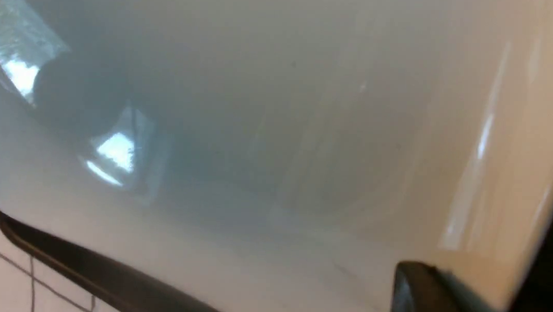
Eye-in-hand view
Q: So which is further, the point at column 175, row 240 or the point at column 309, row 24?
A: the point at column 175, row 240
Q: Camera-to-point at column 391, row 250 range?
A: 12.4cm
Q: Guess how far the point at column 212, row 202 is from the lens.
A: 15.0cm
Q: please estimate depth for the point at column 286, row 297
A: 14.0cm
